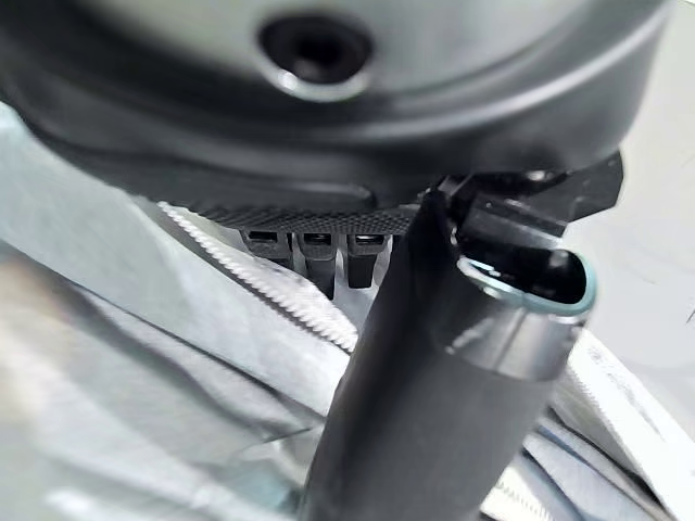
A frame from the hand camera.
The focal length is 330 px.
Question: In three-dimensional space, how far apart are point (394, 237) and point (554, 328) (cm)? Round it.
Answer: ~7 cm

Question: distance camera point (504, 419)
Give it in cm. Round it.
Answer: ~7 cm

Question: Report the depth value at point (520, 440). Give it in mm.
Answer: ~72 mm

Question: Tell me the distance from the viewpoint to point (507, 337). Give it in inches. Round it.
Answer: ~2 in

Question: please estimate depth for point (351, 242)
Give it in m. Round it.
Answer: ~0.13 m

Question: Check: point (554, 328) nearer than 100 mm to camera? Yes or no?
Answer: yes

